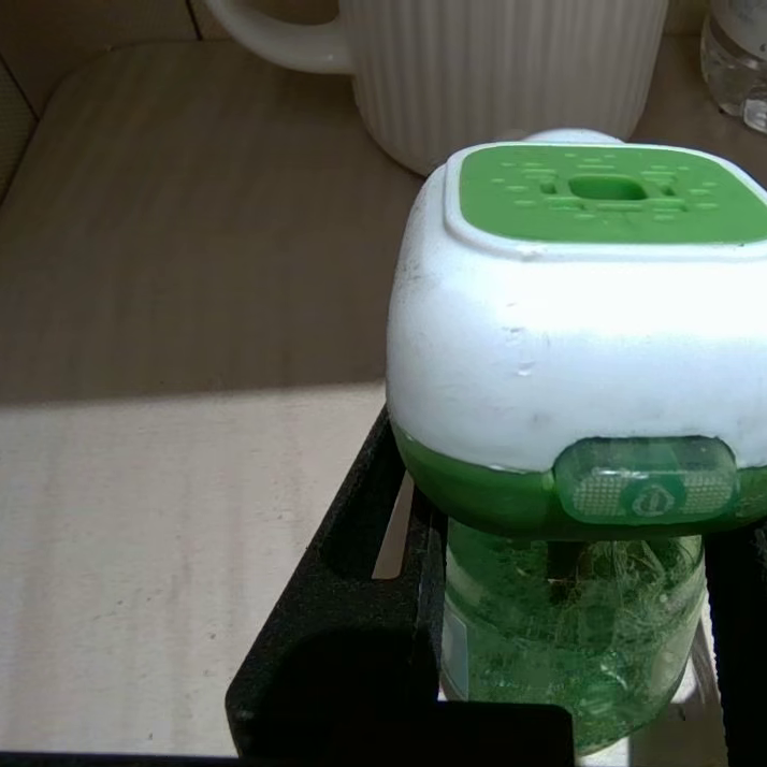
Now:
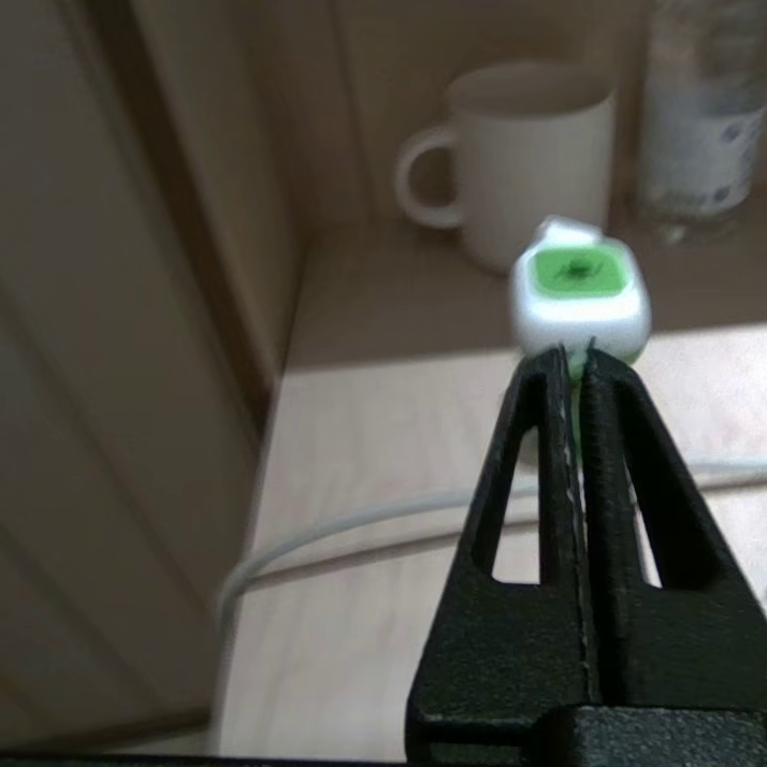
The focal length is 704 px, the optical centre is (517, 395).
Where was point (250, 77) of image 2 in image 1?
out of view
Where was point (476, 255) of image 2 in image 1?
[379, 134]
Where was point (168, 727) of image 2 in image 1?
hidden
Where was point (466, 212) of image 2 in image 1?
[357, 45]
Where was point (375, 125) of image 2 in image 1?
out of view
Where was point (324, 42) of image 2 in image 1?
out of view
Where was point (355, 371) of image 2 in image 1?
[77, 408]
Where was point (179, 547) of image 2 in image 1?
hidden
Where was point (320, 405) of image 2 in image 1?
out of view
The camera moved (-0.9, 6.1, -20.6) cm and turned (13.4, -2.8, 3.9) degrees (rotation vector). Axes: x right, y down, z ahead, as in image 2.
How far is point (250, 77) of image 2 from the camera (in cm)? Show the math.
In image 1: out of view, so can't triangulate
Depth by eye ~ 38.1 cm
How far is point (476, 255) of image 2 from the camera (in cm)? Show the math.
In image 1: (379, 134)
Lens distortion: small
Without the rotation = (379, 134) rotated by (-13.4, 2.8, -3.9) degrees = (410, 319)
Shift in x = 410 - 476 = -66 px
Pixels from centre = 410 - 517 = -107 px
Depth = (focal length * move right - pixels from centre * move ahead) / shift = (704 * (-0.9) - (-107) * (-20.6)) / (-66) = (-633.6 - 2204.2) / (-66) = -2837.8 / (-66) = 43.0 cm
